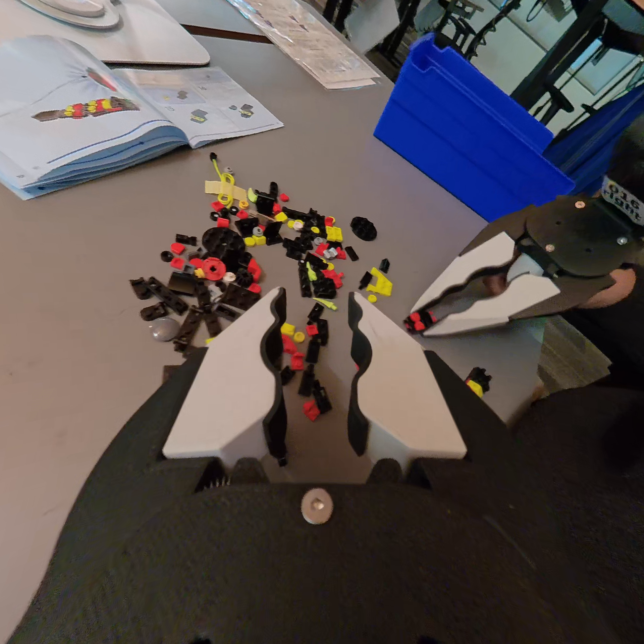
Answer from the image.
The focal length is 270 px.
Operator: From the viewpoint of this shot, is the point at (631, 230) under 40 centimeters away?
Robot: yes
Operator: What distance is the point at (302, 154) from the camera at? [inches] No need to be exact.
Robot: Its depth is about 12 inches.
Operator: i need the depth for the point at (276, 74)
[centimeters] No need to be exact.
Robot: Roughly 38 centimeters.
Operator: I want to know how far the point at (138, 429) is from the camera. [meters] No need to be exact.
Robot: Maybe 0.07 meters.
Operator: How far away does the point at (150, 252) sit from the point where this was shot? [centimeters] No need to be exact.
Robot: Close to 18 centimeters.
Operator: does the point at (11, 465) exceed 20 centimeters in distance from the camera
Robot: no
